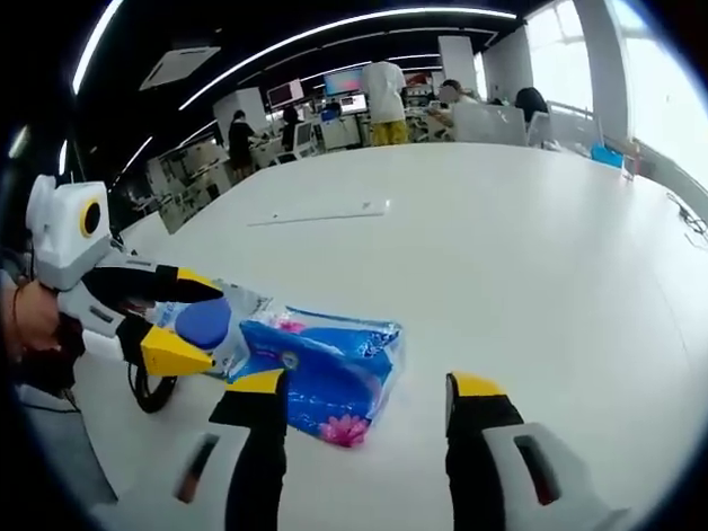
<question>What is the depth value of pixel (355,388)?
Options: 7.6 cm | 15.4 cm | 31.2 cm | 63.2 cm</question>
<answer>15.4 cm</answer>
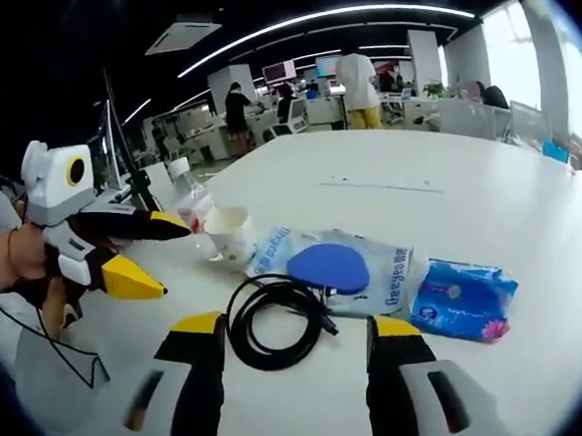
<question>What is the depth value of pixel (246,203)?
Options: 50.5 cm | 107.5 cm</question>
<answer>50.5 cm</answer>
